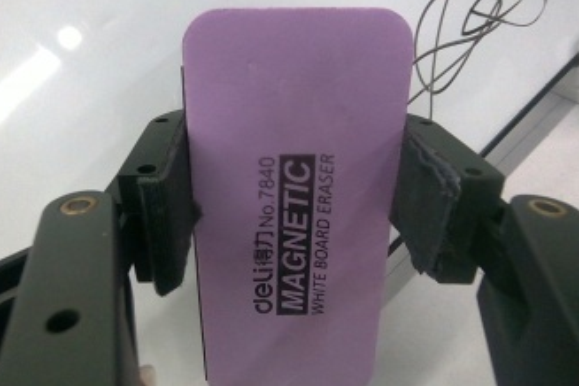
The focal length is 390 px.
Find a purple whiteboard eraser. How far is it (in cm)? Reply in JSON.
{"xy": [298, 73], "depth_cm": 8.4}
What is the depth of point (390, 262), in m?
0.174
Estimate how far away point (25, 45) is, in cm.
11.0
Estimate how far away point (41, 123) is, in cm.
11.5
